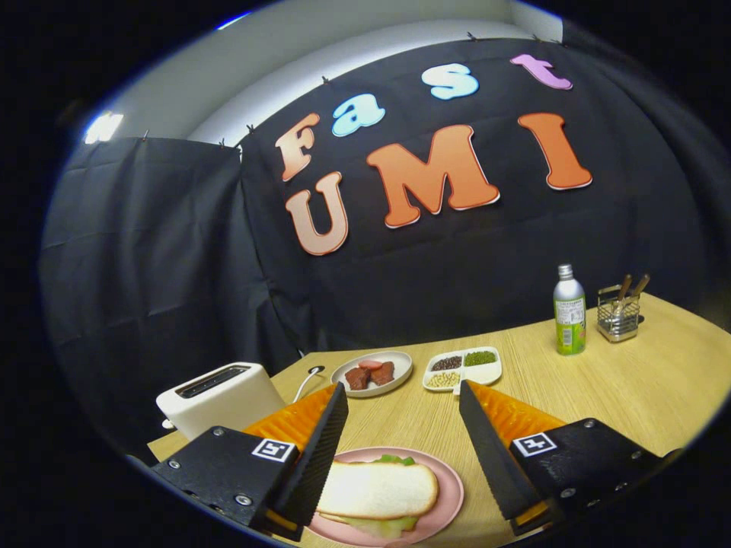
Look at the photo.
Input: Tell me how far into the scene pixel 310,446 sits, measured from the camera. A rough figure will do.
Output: 7 centimetres
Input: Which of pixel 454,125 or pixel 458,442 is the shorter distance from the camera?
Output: Pixel 458,442
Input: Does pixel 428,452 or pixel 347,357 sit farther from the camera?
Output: Pixel 347,357
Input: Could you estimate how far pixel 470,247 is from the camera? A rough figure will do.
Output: 68 centimetres
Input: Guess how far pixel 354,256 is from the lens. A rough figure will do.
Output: 89 centimetres
